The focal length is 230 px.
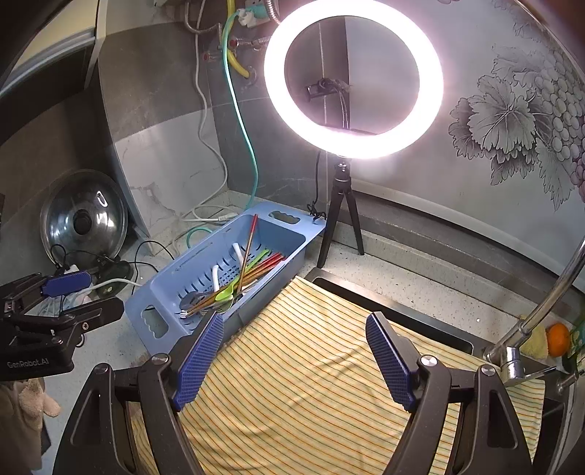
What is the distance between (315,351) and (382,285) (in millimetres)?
206

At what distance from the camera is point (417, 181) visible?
1.272 ft

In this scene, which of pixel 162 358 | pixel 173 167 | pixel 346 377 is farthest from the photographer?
pixel 173 167

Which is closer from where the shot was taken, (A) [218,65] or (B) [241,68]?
(B) [241,68]

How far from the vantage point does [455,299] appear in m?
0.37

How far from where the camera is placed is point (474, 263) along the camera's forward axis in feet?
1.11

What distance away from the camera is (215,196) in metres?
0.66

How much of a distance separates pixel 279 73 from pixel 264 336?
398mm

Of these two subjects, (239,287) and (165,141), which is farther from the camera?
(165,141)

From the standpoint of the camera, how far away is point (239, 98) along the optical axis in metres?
0.45

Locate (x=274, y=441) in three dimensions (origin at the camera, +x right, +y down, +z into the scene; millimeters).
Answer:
(-24, 222, 199)

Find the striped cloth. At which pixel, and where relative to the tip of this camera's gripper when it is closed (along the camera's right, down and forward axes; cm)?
(329, 384), offset (4.5, 13.1, 12.5)

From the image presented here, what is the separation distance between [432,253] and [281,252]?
31.7cm

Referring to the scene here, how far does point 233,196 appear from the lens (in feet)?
2.24

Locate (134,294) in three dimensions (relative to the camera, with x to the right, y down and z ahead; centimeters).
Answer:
(-28.8, 7.4, 32.8)

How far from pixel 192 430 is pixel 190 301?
9.73 inches

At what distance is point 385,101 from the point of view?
320 millimetres

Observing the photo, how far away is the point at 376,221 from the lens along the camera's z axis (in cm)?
44.5
